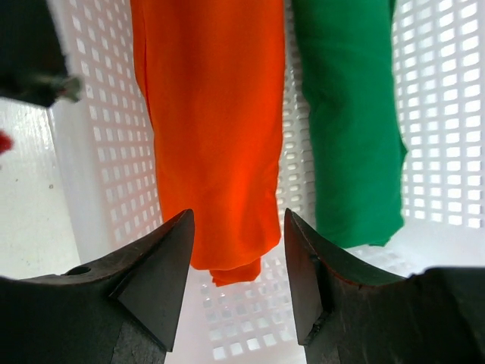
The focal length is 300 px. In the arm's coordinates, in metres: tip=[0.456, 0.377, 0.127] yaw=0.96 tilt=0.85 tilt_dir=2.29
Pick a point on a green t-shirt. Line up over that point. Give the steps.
Green t-shirt: at (348, 114)
Where the gripper would land: (223, 216)
Gap right in the picture ≈ 0.068 m
Gap up in the picture ≈ 0.060 m
Picture right, in the arm's axes = (cos(yaw), sin(yaw)) = (cos(0.96), sin(0.96)) = (0.574, 0.819)
Picture up, in the arm's axes = (-sin(yaw), cos(yaw)) = (-0.819, 0.574)
Move = gap right × picture right + gap up × picture up = 0.068 × (0.574, 0.819) + 0.060 × (-0.819, 0.574) = (-0.010, 0.090) m
Target = tip + move = (0.456, 0.377) + (-0.010, 0.090) = (0.446, 0.467) m
Distance to move = √((-0.010)² + 0.090²) = 0.091 m
Lined up already (within 0.02 m)? 0.091 ≥ 0.02, so no
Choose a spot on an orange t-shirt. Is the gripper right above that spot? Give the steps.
Orange t-shirt: at (208, 114)
Where the gripper would land: (223, 216)
Gap right in the picture ≈ -0.009 m
Gap up in the picture ≈ 0.058 m
Picture right, in the arm's axes = (cos(yaw), sin(yaw)) = (cos(0.96), sin(0.96)) = (0.574, 0.819)
Picture up, in the arm's axes = (-sin(yaw), cos(yaw)) = (-0.819, 0.574)
Move = gap right × picture right + gap up × picture up = -0.009 × (0.574, 0.819) + 0.058 × (-0.819, 0.574) = (-0.053, 0.026) m
Target = tip + move = (0.456, 0.377) + (-0.053, 0.026) = (0.403, 0.403) m
Distance to move = √((-0.053)² + 0.026²) = 0.059 m
Lined up (within 0.02 m)? 0.059 ≥ 0.02, so no
